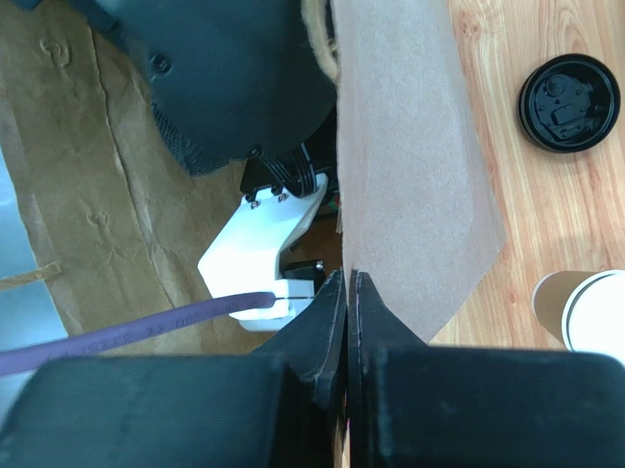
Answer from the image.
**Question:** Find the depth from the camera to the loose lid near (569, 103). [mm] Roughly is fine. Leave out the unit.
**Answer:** 384

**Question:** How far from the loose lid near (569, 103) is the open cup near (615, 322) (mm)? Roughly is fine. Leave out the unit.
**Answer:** 211

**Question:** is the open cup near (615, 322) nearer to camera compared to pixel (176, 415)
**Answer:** no

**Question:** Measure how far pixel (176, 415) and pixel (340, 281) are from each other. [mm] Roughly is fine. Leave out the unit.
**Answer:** 100

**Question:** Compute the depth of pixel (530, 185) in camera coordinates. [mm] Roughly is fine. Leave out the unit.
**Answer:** 409

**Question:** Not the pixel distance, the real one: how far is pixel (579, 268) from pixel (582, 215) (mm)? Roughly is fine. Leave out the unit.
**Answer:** 54

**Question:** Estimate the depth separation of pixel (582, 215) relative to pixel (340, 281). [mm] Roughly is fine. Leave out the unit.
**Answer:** 275

